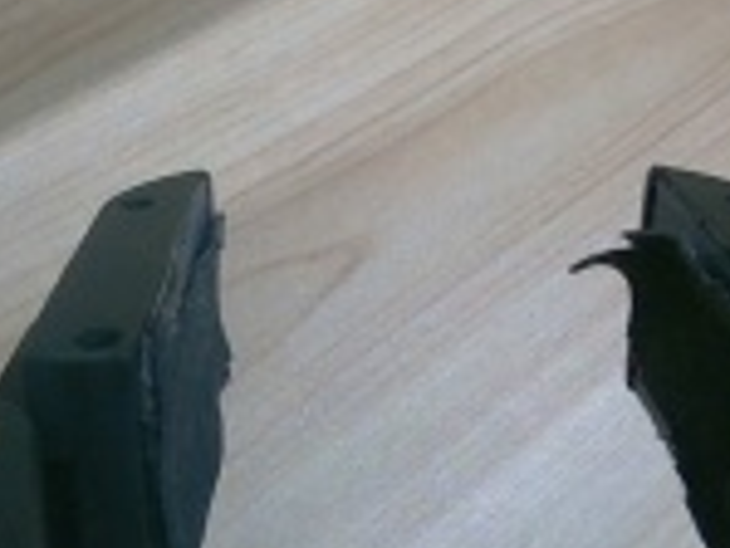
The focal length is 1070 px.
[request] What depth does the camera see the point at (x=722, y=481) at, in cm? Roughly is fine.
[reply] 9 centimeters.
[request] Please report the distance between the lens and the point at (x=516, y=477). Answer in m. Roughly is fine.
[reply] 0.17 meters.
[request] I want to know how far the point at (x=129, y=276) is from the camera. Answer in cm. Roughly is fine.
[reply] 9 centimeters.
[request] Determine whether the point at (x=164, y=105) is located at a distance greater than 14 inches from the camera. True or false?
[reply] False.
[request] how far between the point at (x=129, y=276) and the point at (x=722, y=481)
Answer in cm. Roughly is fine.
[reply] 5 centimeters.
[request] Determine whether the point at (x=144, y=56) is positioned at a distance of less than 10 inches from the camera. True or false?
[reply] True.
